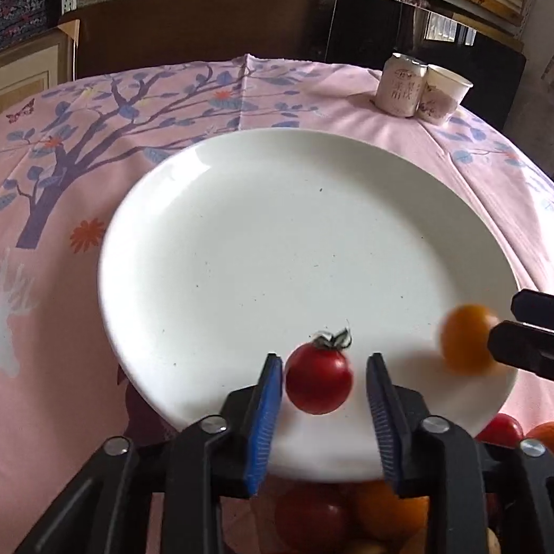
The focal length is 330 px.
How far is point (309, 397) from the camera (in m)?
0.12
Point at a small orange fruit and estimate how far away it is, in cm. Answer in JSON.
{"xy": [465, 331], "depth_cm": 14.9}
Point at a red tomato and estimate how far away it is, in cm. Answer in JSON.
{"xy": [317, 374], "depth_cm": 12.1}
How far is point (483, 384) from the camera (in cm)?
15.2
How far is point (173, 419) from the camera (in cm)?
10.3
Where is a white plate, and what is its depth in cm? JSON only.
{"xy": [258, 239], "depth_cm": 20.8}
